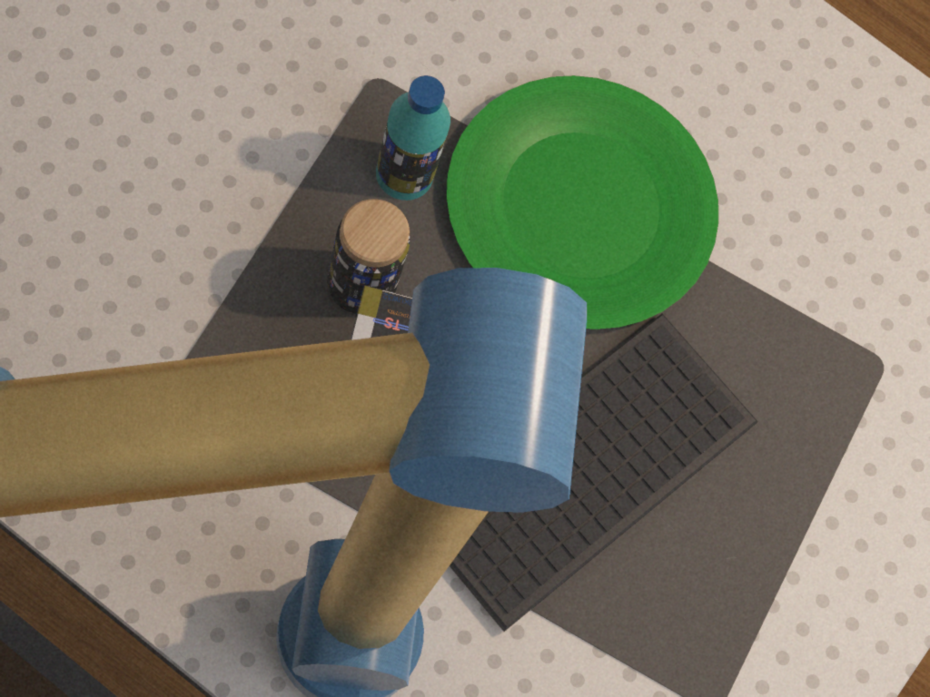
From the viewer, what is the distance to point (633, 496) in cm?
160.8

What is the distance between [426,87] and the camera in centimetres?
155.2

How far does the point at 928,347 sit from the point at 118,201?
0.754 metres

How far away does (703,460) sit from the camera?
163.3 centimetres

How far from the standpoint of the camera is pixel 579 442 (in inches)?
63.84

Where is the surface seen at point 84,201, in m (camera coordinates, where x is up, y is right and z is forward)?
(0.130, -0.338, 1.648)

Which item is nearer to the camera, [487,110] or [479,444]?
[479,444]

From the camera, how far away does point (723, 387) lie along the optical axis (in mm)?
1659

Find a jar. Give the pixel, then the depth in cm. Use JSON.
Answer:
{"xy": [368, 251], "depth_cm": 153.4}

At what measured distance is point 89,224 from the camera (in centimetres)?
164.1

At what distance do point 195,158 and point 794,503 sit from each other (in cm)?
62.0

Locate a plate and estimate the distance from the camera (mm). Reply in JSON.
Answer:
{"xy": [586, 195], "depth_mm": 1716}

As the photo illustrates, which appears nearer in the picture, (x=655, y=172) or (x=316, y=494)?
(x=316, y=494)

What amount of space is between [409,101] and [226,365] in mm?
667

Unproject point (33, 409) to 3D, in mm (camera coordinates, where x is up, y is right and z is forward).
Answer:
(-30, -215, 922)

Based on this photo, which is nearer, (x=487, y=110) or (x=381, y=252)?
(x=381, y=252)

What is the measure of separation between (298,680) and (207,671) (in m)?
0.080

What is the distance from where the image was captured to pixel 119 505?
1559 millimetres

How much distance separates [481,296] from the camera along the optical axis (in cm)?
91.6
